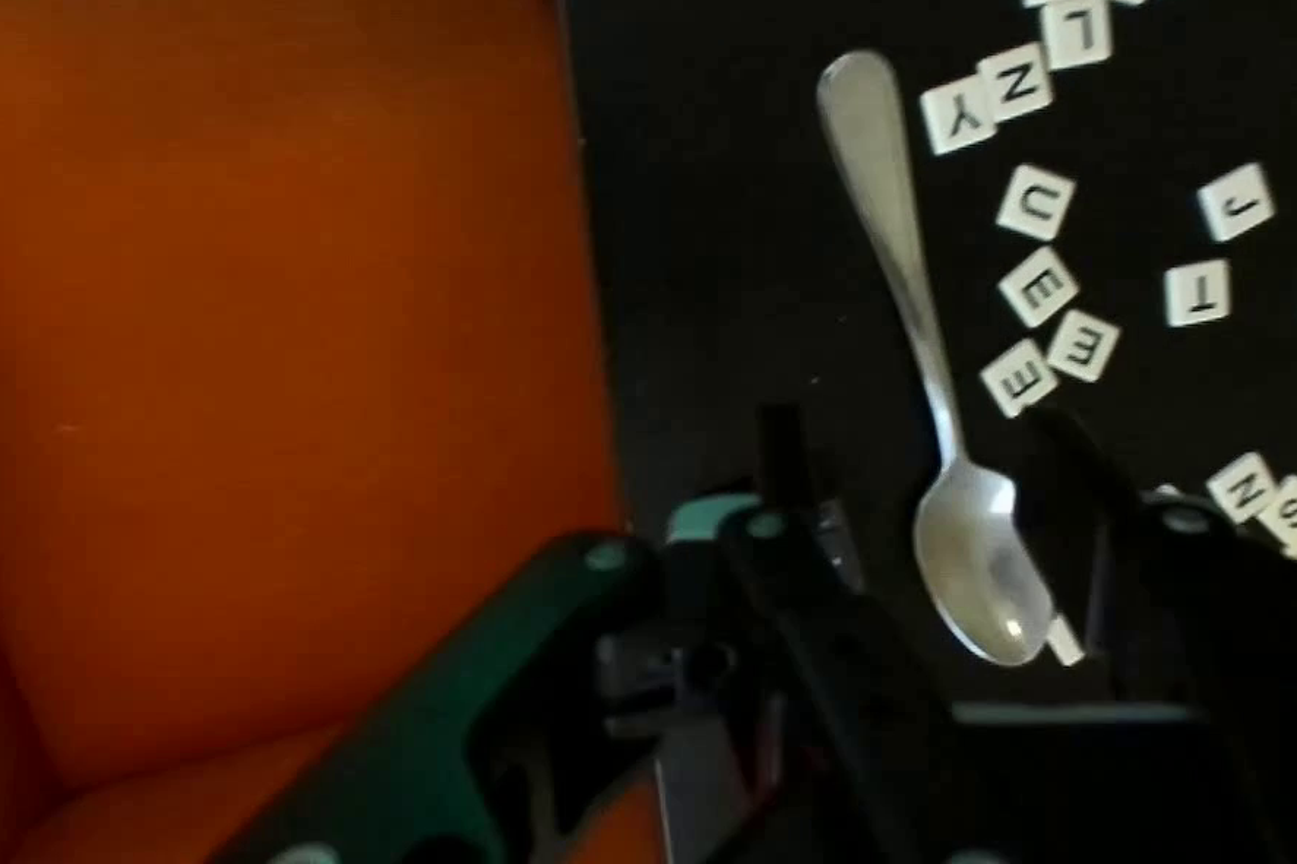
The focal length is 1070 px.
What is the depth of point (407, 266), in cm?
70.8
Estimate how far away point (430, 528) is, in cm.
74.5
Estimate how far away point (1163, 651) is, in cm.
10.9
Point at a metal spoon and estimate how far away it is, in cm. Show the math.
Pixel: (981, 576)
Edge pixels: (830, 67), (1010, 666)
Size in the image = √((1010 − 830)² + (666 − 67)²) = 625 px
Physical size ≈ 19.5 cm
Distance = focal length × physical size / size in the image = 1070 × 19.5 / 625 = 33.4 cm
